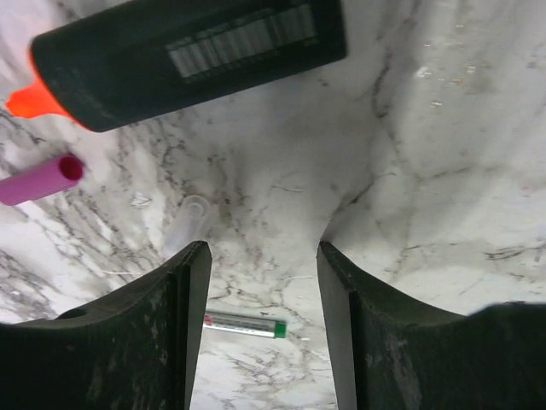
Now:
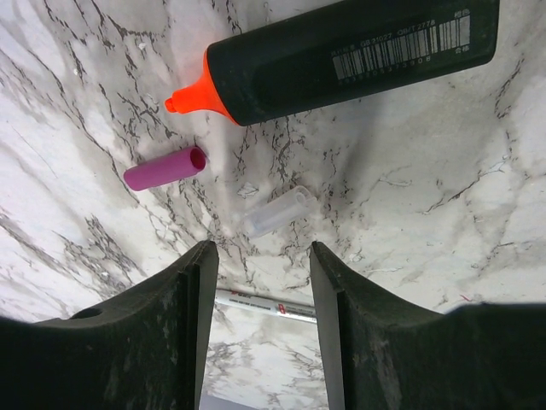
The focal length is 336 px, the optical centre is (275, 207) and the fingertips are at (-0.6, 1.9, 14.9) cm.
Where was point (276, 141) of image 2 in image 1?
[155, 147]
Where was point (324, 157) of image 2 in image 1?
[210, 163]
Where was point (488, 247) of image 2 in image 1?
[396, 251]
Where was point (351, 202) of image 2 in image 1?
[250, 210]
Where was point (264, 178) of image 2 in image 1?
[153, 186]
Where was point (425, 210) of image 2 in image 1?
[327, 216]
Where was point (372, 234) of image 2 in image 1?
[280, 242]
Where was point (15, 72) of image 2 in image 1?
out of view
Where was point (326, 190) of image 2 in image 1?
[221, 198]
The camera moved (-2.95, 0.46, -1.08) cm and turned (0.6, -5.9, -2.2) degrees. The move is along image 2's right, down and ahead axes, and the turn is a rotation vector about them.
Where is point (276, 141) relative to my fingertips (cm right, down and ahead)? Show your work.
Same point in image 1: (155, 147)
Lens distortion: small
Corrected for the turn = (155, 147) rotated by (-0.6, 5.9, 2.2) degrees = (195, 149)
Disparity in x = 195 − 276 = -81 px
Pixels from centre = 195 − 275 = -80 px
Depth = (focal length × move right − pixels from centre × move ahead) ÷ disparity = (336 × (-2.95) − (-80) × (-1.08)) ÷ (-81) = (-991.2 − 86.4) ÷ (-81) = -1077.6 ÷ (-81) = 13.3 cm
Right of the camera = (x − centre x) × depth ÷ focal length = (276 − 275) × 13.3 ÷ 336 = 0.0 cm
Down from the camera = (y − centre y) × depth ÷ focal length = (141 − 207) × 13.3 ÷ 336 = -2.6 cm
From the fingertips = (right, down, depth) − fingertips = (0.0, -2.6, 13.3) − (-0.6, 1.9, 14.9) = (0.6, -4.5, -1.6) cm
Is that point where the fingertips would close? no
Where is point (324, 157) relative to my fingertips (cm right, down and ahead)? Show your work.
Same point in image 1: (210, 163)
Lens distortion: small
Corrected for the turn = (210, 163) rotated by (-0.6, 5.9, 2.2) degrees = (247, 165)
Disparity in x = 247 − 324 = -77 px
Pixels from centre = 247 − 275 = -28 px
Depth = (focal length × move right − pixels from centre × move ahead) ÷ disparity = (336 × (-2.95) − (-28) × (-1.08)) ÷ (-77) = (-991.2 − 30.24) ÷ (-77) = -1021.44 ÷ (-77) = 13.3 cm
Right of the camera = (x − centre x) × depth ÷ focal length = (324 − 275) × 13.3 ÷ 336 = 1.9 cm
Down from the camera = (y − centre y) × depth ÷ focal length = (157 − 207) × 13.3 ÷ 336 = -2.0 cm
From the fingertips = (right, down, depth) − fingertips = (1.9, -2.0, 13.3) − (-0.6, 1.9, 14.9) = (2.5, -3.9, -1.6) cm
Is that point where the fingertips would close? no
